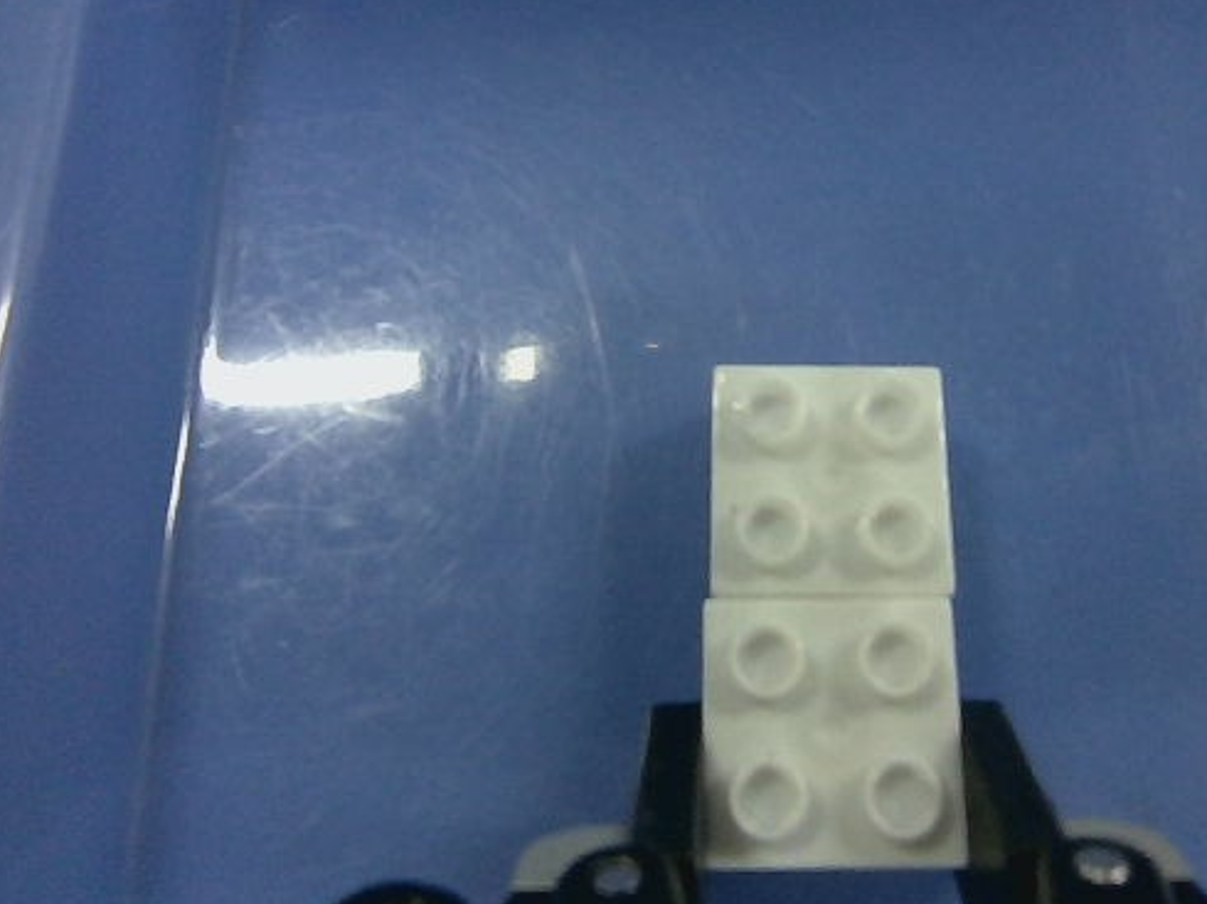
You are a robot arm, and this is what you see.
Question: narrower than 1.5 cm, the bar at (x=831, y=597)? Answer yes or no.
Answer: No

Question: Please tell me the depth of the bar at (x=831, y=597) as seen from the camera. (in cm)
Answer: 14.7

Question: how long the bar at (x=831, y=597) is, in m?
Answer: 0.062

